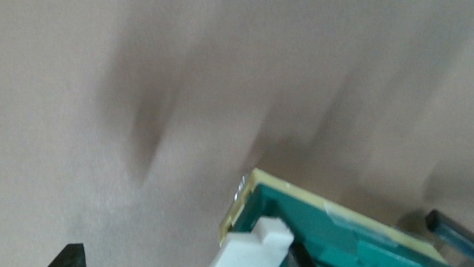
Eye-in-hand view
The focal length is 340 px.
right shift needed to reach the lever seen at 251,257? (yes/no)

Yes

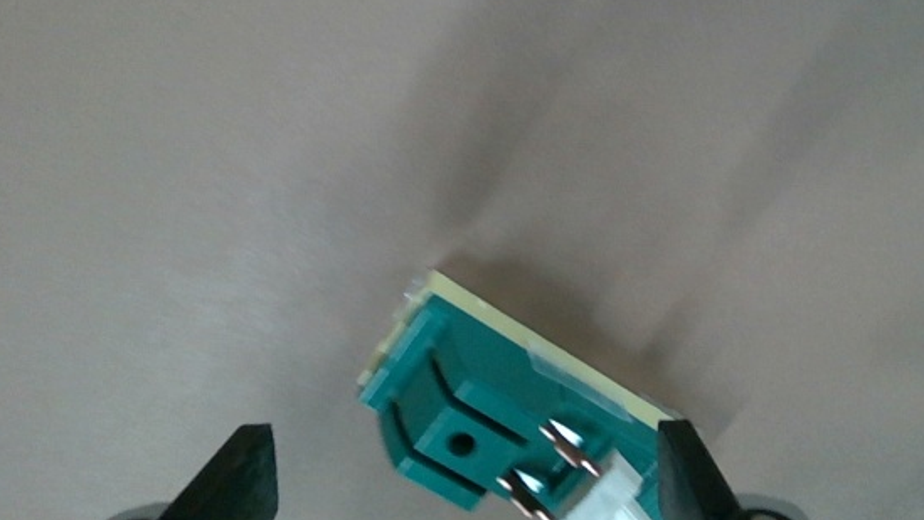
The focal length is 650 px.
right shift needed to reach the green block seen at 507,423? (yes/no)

Yes

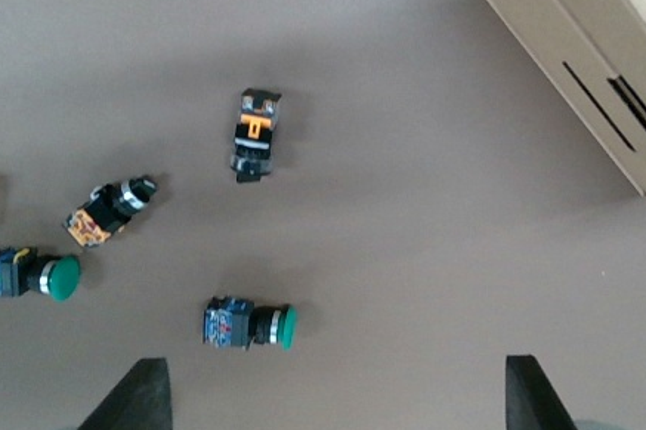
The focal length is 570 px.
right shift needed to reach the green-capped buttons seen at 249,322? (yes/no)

No

